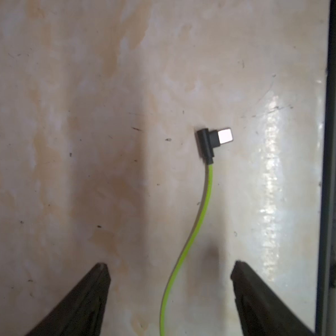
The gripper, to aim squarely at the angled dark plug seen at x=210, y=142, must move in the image up.
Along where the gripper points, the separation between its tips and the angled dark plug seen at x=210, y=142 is 44 mm.
